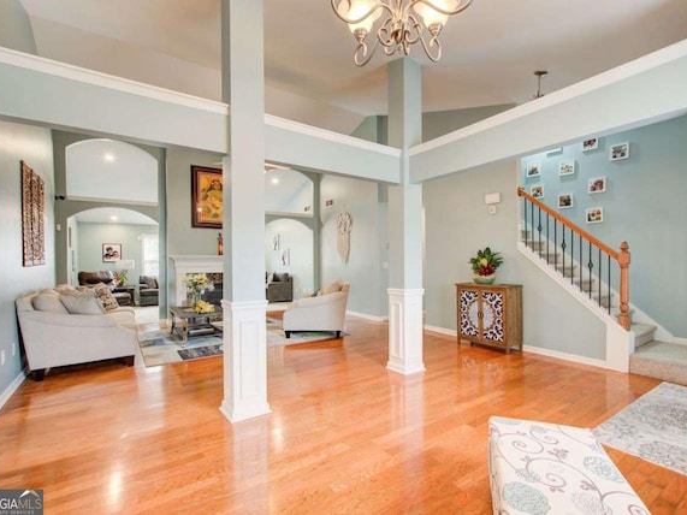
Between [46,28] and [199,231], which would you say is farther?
[199,231]

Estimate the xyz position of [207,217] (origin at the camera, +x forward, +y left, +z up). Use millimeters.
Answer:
(7899, 2976, 885)

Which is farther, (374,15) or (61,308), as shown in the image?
(61,308)

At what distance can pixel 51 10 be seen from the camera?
328 cm

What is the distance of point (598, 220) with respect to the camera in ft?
16.5

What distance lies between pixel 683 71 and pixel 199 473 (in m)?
3.74

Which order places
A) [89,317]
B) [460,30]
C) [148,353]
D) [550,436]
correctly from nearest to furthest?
[550,436] < [460,30] < [89,317] < [148,353]

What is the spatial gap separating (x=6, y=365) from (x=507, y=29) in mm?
5658

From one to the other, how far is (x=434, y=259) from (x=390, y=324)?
2350mm

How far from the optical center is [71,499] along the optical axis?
1.93 m

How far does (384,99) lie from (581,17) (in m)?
2.66

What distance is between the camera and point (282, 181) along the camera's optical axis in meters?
10.3

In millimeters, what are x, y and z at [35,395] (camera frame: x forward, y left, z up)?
(3469, 2933, -1314)

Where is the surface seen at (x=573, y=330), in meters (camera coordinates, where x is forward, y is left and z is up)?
(4.29, -2.81, -0.89)

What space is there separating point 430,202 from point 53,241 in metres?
6.83

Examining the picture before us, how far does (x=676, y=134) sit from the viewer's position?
429 centimetres

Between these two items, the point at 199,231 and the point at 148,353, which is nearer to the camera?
the point at 148,353

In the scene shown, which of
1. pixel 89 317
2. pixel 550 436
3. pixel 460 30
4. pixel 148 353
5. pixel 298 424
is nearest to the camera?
pixel 550 436

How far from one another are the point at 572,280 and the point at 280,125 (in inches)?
163

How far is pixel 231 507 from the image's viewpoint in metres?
1.86

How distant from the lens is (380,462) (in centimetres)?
223

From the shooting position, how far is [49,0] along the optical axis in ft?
10.3

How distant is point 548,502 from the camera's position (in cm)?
133
